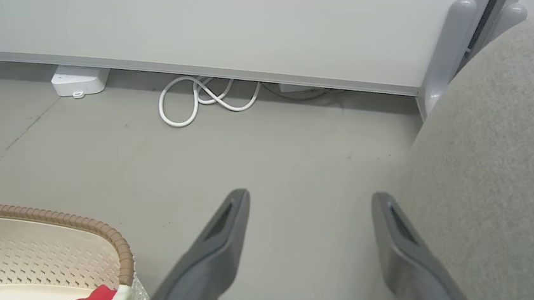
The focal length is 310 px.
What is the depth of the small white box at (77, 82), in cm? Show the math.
Actual size ~ 10.0 cm
Edges: (51, 80), (104, 84)
Size in pixels = sqrt((104 - 51)**2 + (84 - 80)**2) = 53 px
Depth = focal length * actual size / size in pixels = 310 * 10.0 / 53 = 58.5 cm
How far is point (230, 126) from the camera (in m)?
0.599
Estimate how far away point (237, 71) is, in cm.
58.6
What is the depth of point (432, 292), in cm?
7.0
